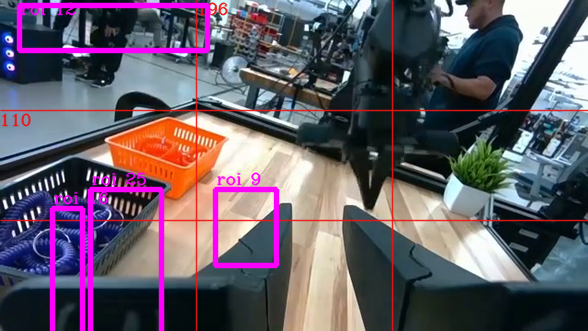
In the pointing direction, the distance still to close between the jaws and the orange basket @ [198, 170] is 30.3 centimetres.
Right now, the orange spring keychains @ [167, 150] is 42.3 centimetres from the gripper tips.
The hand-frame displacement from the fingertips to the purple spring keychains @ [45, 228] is 24.0 centimetres left, 8.8 centimetres down and 13.6 centimetres forward.
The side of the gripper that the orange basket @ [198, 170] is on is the left.
